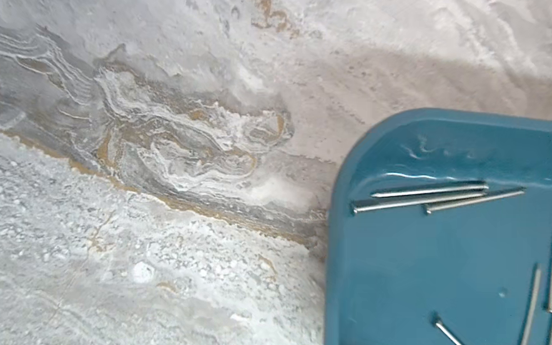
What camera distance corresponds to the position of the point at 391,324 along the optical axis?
226mm

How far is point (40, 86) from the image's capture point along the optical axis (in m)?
0.247

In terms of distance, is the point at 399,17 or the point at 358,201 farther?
the point at 399,17

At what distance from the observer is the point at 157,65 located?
250 millimetres

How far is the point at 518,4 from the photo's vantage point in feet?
0.867

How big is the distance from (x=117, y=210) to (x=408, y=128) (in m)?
0.153

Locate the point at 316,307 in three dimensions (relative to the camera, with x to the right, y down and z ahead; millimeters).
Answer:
(24, 70, 230)

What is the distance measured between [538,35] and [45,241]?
31.4cm

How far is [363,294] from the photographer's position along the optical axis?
0.750 feet

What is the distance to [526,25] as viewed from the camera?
262 millimetres

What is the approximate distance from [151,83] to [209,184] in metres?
0.059

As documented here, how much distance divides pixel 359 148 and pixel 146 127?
4.75 inches

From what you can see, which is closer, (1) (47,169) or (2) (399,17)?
(1) (47,169)

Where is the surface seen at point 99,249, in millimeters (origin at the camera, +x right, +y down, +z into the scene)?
(-85, 37, 234)

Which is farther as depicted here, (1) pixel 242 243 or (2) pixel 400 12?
(2) pixel 400 12

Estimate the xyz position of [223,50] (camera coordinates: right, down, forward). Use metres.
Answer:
(-0.026, -0.064, 0.253)

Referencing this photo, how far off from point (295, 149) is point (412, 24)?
4.24 inches

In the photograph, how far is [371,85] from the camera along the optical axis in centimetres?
25.2

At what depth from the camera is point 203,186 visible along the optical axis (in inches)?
9.44

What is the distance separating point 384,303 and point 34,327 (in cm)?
17.4

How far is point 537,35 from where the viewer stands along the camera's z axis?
0.857 feet
